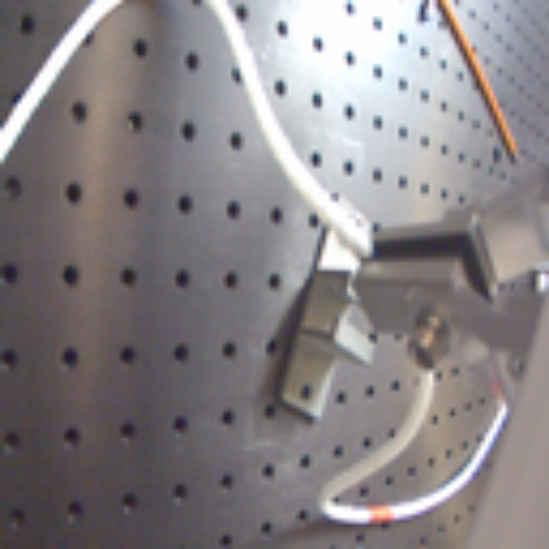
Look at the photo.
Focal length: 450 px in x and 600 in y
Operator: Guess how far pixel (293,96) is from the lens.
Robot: approx. 0.228 m
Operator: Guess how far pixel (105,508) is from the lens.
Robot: approx. 0.175 m
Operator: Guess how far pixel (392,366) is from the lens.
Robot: approx. 0.282 m
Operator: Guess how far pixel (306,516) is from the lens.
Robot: approx. 0.244 m
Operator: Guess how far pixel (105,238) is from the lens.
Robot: approx. 0.174 m
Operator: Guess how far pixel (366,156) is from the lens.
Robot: approx. 0.261 m
